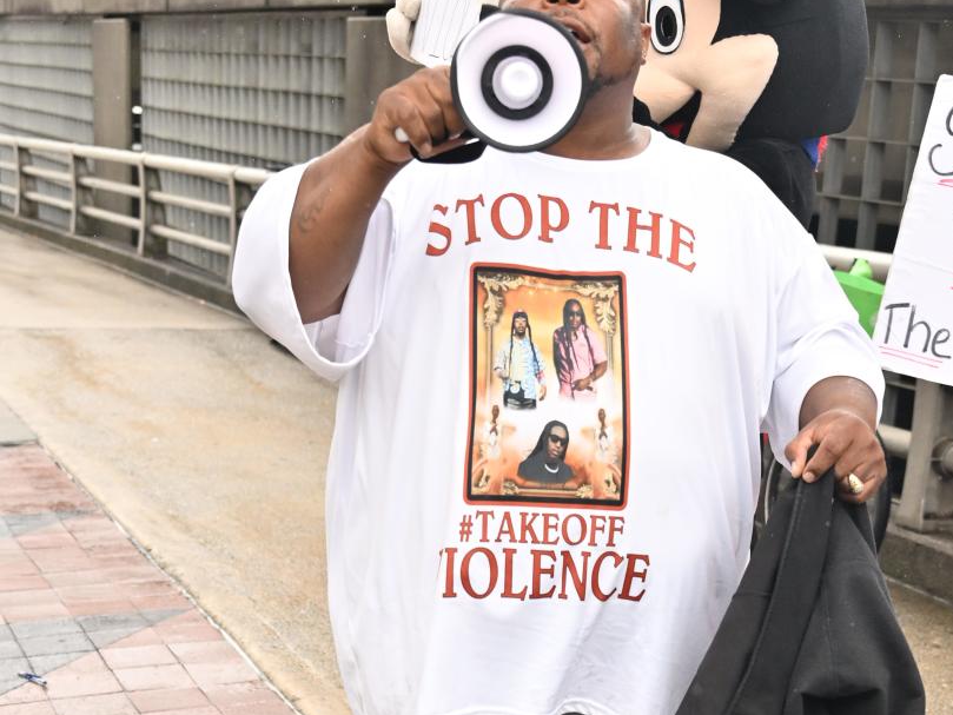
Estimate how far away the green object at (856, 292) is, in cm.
553.1
